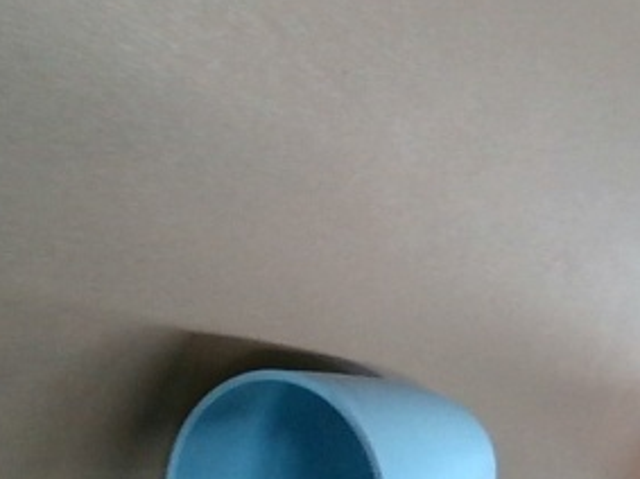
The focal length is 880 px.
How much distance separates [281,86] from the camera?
0.25 meters

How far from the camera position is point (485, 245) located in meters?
0.36

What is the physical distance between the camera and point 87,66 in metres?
0.20

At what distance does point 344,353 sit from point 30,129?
0.15m

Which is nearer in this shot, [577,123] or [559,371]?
[577,123]

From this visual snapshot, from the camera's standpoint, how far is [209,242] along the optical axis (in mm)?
251

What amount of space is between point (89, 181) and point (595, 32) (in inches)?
8.74

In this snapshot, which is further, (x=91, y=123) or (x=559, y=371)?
(x=559, y=371)

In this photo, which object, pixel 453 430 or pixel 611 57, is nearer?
pixel 453 430

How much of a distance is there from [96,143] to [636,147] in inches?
11.43

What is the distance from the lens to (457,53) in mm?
293

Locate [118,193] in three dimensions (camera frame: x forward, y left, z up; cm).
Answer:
(22.4, 4.8, 1.1)

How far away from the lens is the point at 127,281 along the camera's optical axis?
0.24 meters

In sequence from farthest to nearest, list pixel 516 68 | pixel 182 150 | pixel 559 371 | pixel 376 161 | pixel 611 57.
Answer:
pixel 559 371 → pixel 611 57 → pixel 516 68 → pixel 376 161 → pixel 182 150

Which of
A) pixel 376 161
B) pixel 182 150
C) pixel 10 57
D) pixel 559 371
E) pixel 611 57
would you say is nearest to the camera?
pixel 10 57

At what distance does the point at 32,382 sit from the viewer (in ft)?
0.75

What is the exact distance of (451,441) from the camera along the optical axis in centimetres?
28.5

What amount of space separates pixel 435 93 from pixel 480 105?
2.7cm

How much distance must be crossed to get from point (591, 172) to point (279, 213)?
0.619 feet

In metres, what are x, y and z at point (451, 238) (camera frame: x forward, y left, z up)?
(0.336, -0.051, 0.000)

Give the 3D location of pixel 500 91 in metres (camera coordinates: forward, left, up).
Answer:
(0.320, -0.067, 0.054)

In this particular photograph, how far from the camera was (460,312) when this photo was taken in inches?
14.25

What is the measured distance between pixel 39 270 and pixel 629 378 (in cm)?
43.5
